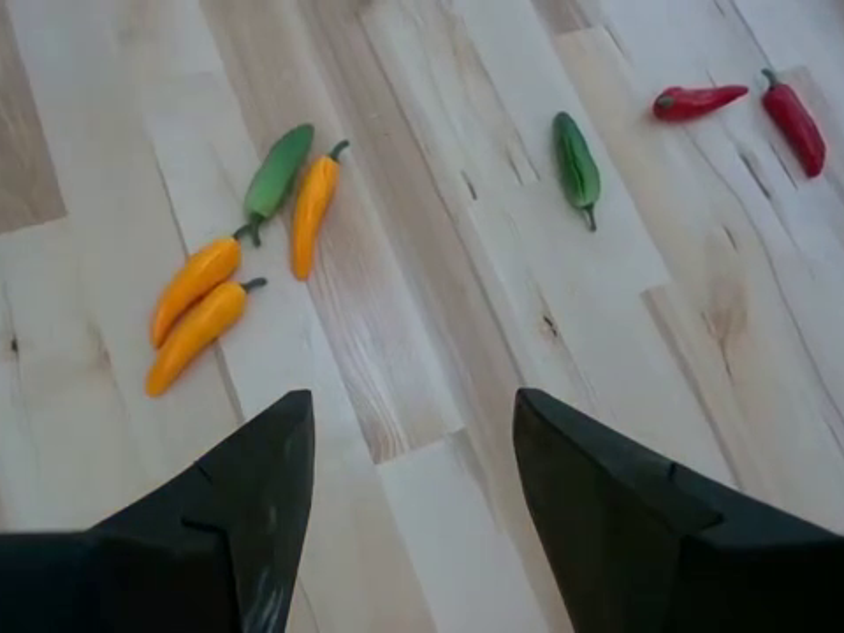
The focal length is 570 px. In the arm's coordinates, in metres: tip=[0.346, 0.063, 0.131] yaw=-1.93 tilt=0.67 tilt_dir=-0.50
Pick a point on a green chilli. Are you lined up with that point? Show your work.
Green chilli: pixel (278, 169)
Spot straight below the gripper: (350, 462)
Gap right in the image: about -0.034 m
Gap up in the image: about 0.125 m
Image right, in the arm's axes = (cos(yaw), sin(yaw)) = (cos(-1.93), sin(-1.93)) = (-0.352, -0.936)
Image up, in the arm's axes = (-sin(yaw), cos(yaw)) = (0.936, -0.352)
Move = gap right * image right + gap up * image up = -0.034 * (-0.352, -0.936) + 0.125 * (0.936, -0.352) = (0.129, -0.012) m
New position = tip + move = (0.346, 0.063) + (0.129, -0.012) = (0.475, 0.051) m
Distance to move = sqrt(0.129^2 + (-0.012)^2) = 0.130 m
Lined up (within 0.02 m)? 0.130 >= 0.02, so no
